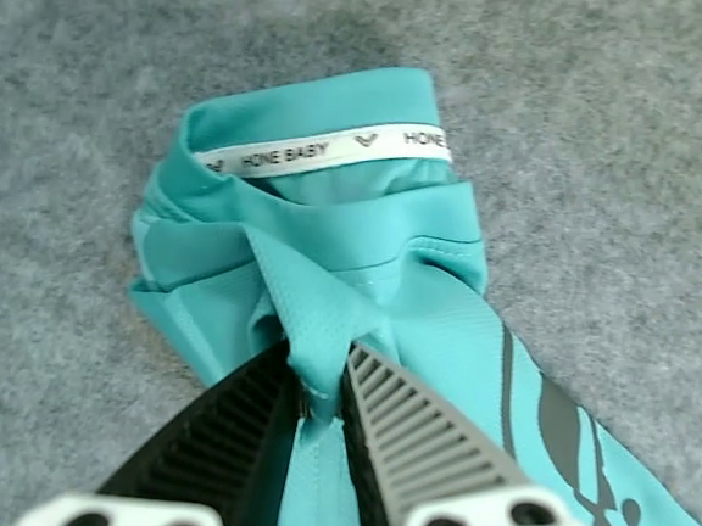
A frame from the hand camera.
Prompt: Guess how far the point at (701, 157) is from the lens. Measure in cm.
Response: around 17 centimetres

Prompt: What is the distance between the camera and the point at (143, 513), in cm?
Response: around 7 centimetres

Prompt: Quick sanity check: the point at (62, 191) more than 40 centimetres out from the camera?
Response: no

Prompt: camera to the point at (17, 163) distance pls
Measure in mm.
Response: around 157 millimetres

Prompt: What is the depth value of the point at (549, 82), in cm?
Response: around 16 centimetres

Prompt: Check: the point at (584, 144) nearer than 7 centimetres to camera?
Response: no

